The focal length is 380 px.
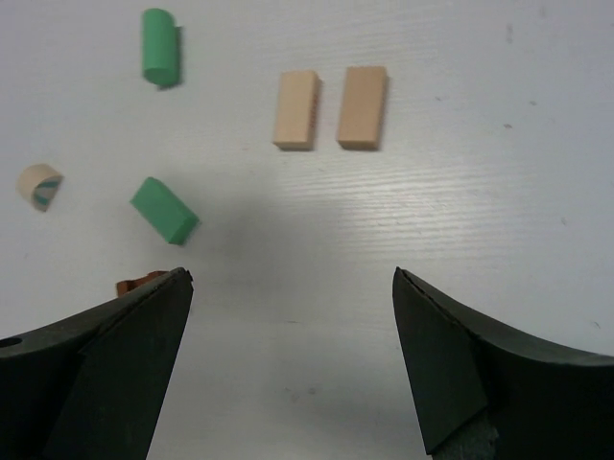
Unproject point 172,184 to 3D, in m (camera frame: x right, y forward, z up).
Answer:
(-0.122, 0.339, 0.047)

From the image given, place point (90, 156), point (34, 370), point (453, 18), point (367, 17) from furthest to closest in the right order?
point (90, 156) → point (367, 17) → point (453, 18) → point (34, 370)

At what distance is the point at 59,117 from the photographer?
0.394 metres

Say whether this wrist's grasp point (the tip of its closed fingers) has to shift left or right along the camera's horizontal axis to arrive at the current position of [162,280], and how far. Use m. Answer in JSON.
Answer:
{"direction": "left", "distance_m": 0.042}

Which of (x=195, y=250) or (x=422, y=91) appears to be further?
(x=195, y=250)

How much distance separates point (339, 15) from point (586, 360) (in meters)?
0.319

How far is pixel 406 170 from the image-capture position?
0.903ft

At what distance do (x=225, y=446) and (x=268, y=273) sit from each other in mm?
140

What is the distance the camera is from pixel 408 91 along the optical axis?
11.08 inches

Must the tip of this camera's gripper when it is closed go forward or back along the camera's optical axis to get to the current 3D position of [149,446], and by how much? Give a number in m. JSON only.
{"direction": "back", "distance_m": 0.038}

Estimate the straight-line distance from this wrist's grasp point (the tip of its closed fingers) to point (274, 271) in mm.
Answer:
151

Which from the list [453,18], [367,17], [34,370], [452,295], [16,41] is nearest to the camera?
[34,370]

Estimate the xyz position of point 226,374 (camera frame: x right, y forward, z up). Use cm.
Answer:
(-6.5, 30.1, -11.1)

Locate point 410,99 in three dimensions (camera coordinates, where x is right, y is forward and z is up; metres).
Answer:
(0.077, 0.280, 0.102)

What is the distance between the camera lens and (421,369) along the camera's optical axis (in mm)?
113

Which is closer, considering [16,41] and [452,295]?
[452,295]

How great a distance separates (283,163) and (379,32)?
0.128 m

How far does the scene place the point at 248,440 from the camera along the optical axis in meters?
0.289

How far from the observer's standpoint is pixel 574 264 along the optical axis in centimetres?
23.5

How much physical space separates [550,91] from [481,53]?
0.054m

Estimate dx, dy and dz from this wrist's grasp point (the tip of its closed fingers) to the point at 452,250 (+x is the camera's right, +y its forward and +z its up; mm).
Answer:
(106, 109, 6)

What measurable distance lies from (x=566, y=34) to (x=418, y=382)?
0.267m

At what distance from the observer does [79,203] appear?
1.218ft

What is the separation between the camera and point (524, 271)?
0.243 meters

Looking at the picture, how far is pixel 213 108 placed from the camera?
0.335 meters

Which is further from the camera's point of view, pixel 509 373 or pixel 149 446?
pixel 149 446

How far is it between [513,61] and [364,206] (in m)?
0.144
